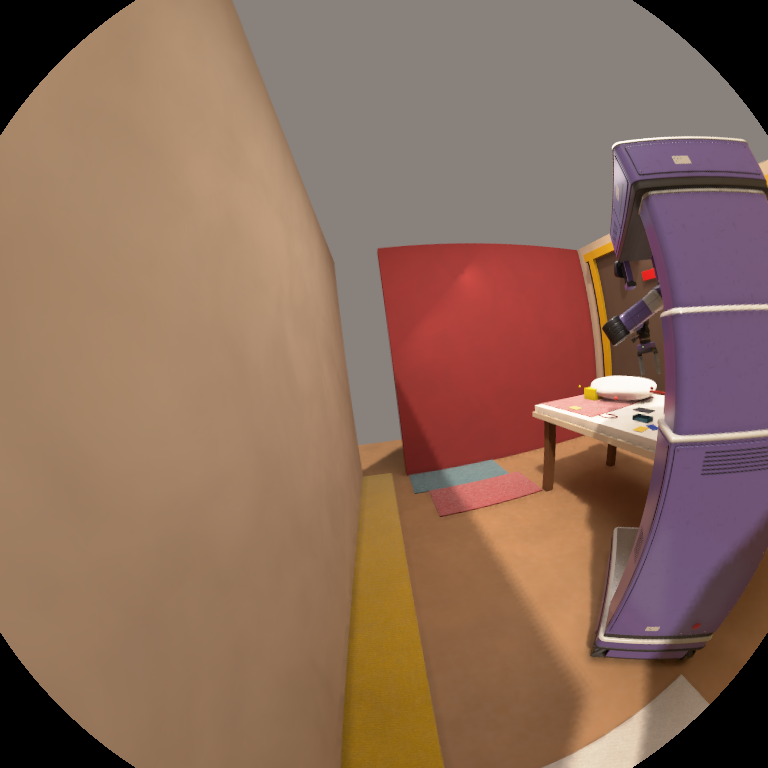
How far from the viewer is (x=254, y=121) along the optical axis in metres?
0.527

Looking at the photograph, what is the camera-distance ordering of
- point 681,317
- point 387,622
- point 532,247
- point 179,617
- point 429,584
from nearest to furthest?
point 179,617
point 681,317
point 387,622
point 429,584
point 532,247

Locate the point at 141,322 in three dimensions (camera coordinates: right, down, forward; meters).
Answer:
(-0.308, -0.078, 0.248)

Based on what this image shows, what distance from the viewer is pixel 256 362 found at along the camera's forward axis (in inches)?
24.77

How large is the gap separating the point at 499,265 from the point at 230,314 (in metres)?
2.852

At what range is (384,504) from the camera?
2.184 meters

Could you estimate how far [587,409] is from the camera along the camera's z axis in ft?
4.949

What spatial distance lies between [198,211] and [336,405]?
5.081ft

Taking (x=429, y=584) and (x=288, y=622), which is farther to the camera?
(x=429, y=584)

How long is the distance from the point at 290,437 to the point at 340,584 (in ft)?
2.529

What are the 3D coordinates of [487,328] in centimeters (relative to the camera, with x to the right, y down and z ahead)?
(106.0, -56.9, 265.2)

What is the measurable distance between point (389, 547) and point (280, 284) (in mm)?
1628

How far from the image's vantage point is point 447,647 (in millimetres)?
762

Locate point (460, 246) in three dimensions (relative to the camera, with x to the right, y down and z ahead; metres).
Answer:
(0.804, -1.445, 2.576)

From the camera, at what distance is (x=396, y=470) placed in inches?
115.47

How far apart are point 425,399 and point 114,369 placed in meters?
2.586

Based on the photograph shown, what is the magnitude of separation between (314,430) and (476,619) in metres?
1.165

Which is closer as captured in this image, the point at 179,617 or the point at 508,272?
the point at 179,617

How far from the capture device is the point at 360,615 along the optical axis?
3.317 feet

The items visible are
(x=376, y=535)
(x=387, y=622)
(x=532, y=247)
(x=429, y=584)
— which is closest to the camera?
(x=387, y=622)

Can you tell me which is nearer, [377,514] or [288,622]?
[288,622]

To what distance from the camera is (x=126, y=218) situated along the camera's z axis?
0.626 ft

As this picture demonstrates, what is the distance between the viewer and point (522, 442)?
9.065 feet
